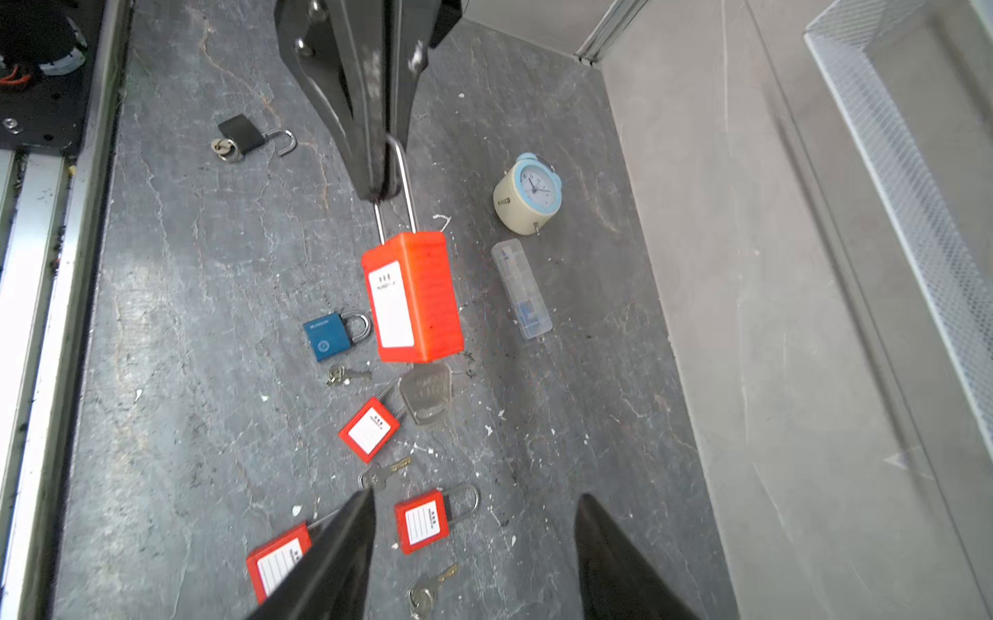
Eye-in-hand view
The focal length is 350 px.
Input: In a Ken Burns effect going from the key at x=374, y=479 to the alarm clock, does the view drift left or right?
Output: right
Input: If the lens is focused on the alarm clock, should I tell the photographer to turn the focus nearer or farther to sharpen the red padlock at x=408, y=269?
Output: nearer
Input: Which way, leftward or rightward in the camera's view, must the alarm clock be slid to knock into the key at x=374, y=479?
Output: leftward
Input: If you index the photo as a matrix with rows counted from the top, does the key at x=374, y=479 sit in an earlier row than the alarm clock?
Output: no
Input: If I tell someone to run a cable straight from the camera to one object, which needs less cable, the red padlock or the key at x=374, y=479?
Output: the red padlock
